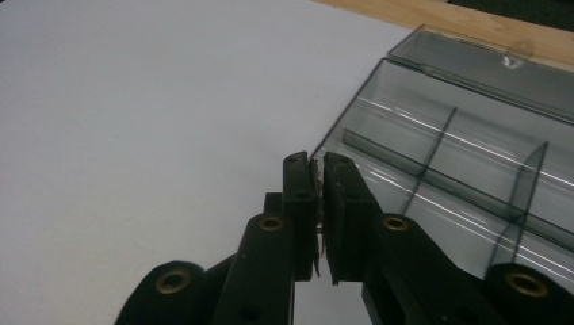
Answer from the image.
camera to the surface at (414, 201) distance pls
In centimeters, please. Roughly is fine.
About 20cm
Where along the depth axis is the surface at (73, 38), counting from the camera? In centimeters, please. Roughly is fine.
About 33cm
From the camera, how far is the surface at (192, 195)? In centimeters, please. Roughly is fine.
About 22cm
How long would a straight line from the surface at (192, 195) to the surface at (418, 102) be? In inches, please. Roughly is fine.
About 8in
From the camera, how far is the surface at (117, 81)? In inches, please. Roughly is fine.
About 11in
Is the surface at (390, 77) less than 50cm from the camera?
Yes
